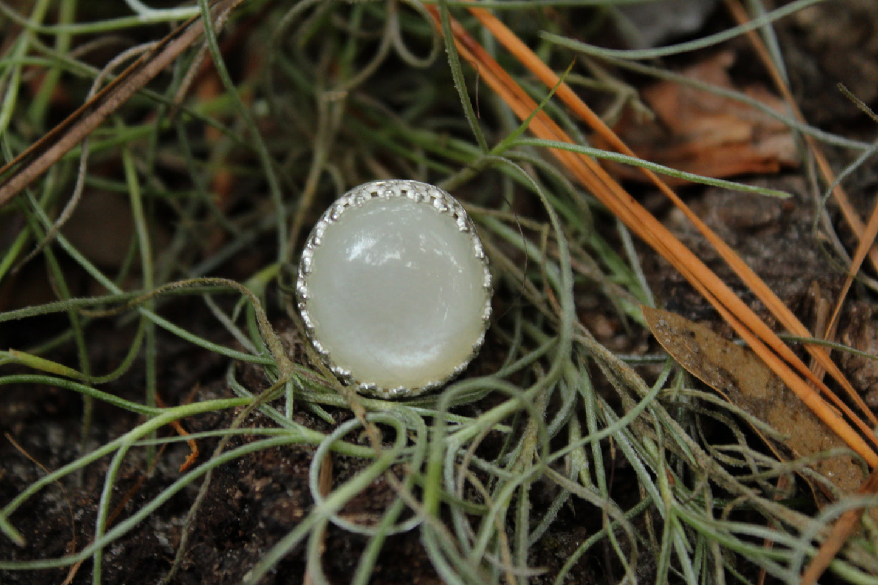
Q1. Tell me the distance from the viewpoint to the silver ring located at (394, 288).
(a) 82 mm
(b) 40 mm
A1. a

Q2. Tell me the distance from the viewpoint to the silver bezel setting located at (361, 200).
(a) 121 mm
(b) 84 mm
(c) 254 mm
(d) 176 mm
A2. b

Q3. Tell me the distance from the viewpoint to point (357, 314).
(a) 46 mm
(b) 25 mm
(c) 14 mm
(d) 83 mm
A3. d

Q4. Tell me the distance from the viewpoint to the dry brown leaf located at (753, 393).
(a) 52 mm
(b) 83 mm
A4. b

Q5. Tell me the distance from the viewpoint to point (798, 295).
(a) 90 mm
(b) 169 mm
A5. a

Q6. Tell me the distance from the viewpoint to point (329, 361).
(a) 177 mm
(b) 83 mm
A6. b

